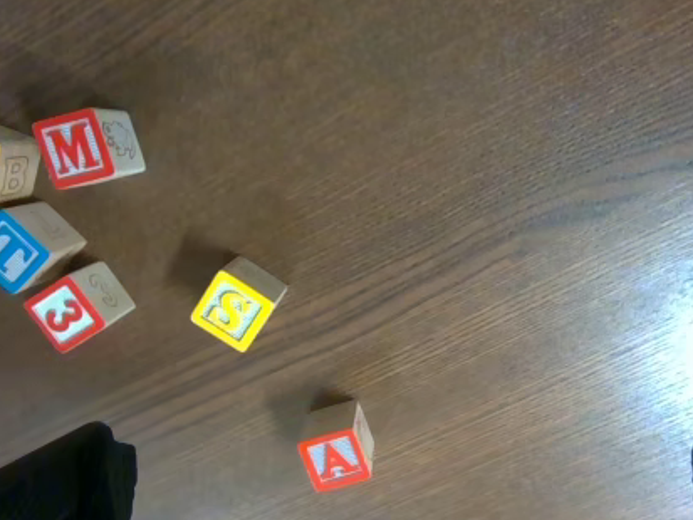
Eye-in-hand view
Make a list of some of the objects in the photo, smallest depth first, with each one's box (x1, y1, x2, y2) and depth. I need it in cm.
1. red letter block: [32, 109, 144, 190], 24.1 cm
2. yellow letter block: [191, 258, 287, 352], 25.5 cm
3. red letter block: [299, 401, 374, 491], 27.2 cm

